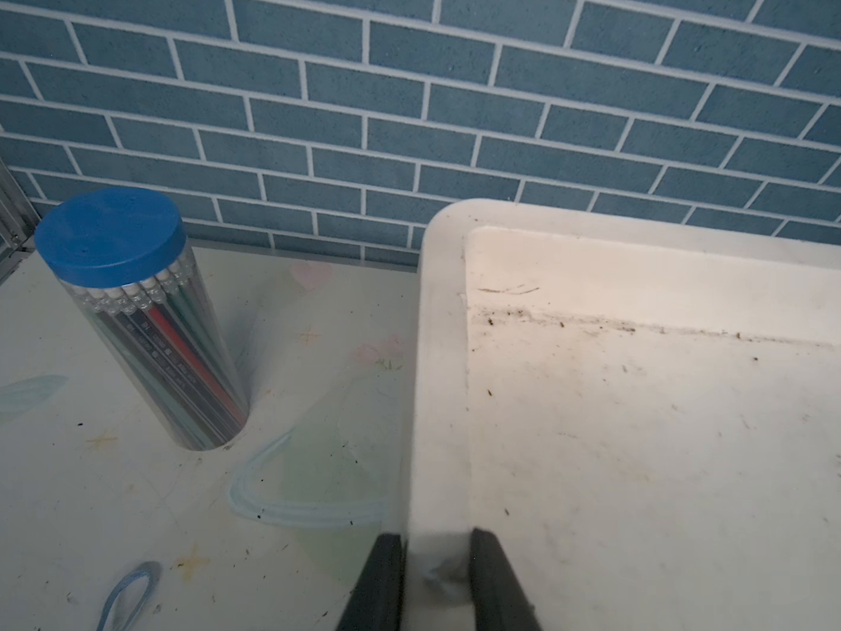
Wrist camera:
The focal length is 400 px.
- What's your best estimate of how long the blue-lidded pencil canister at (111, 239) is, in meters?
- about 0.203 meters
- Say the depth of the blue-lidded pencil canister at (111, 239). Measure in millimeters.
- about 216 millimeters
